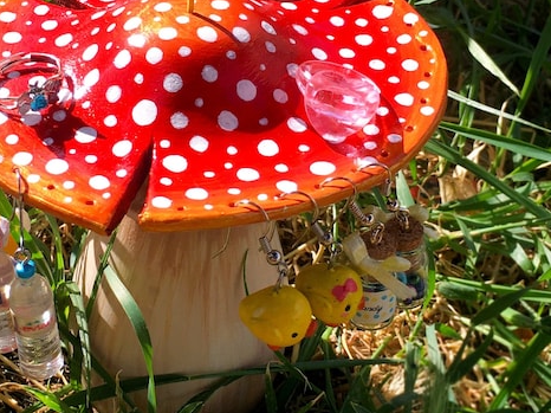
The hanging earring located at (276, 301) measures 1.7 cm across.
The scene depth at the mushroom earring holder is 34.0 cm.
